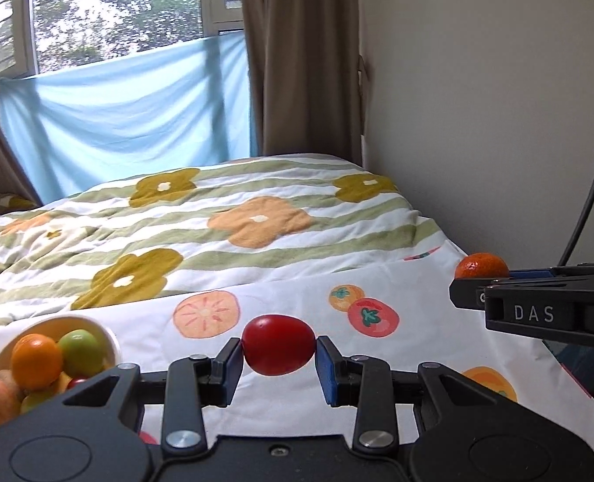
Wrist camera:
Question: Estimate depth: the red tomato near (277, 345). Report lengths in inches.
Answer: about 5.3 in

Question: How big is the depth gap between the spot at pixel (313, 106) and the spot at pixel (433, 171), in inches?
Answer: about 14.5 in

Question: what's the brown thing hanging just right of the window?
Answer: a curtain

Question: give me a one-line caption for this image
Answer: A bedroom scene with fruit and a bed covered in striped, flower-patterned bedding.

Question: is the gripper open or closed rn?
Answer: partly open, closed around a red tomato

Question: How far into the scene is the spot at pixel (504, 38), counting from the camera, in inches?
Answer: about 24.3 in

